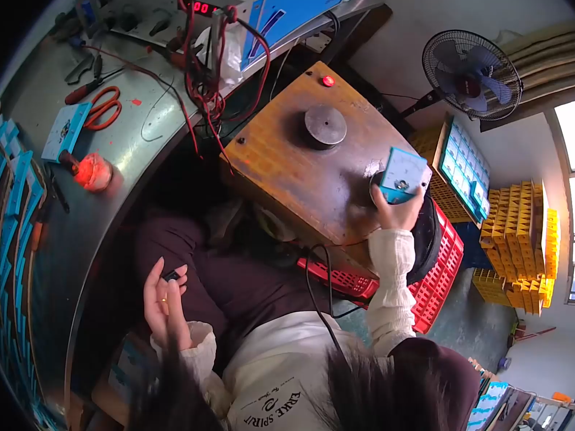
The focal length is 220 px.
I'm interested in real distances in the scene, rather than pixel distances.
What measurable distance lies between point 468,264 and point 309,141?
5.819 feet

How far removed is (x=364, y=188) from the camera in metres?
0.47

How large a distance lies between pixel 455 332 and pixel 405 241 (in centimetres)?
180.2

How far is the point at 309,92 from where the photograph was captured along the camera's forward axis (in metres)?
0.45

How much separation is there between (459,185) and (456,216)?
0.36 meters

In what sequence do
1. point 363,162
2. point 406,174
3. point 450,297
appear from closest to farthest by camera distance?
point 406,174 → point 363,162 → point 450,297

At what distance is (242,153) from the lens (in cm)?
40.6

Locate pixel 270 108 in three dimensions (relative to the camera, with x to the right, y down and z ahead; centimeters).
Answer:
(-3.9, -22.2, 42.5)

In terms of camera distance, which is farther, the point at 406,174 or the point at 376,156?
the point at 376,156

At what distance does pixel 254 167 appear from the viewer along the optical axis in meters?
0.41

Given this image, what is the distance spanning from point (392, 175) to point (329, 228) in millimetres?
167

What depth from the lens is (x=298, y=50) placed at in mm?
839

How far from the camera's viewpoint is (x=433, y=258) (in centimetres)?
49.8

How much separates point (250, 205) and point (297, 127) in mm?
422

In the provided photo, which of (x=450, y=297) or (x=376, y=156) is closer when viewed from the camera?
(x=376, y=156)

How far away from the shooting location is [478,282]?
1.31 m

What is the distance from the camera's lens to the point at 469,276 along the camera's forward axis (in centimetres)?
137.0

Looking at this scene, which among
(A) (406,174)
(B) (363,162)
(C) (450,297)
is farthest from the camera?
(C) (450,297)

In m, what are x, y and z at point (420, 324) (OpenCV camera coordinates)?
(0.426, 0.355, 0.565)

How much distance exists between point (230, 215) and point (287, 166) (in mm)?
433

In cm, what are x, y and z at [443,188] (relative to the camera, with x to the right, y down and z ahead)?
(89.6, -16.6, 105.3)

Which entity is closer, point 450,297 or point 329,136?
point 329,136

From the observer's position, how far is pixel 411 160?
39.7 cm
